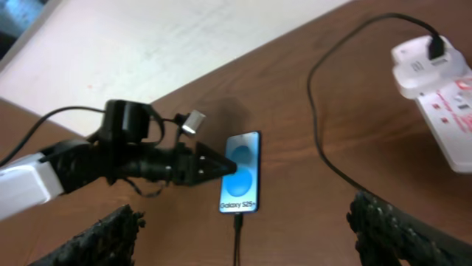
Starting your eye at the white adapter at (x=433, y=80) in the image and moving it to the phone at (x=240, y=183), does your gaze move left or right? Left
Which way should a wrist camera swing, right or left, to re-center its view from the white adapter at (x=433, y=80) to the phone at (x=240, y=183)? Left
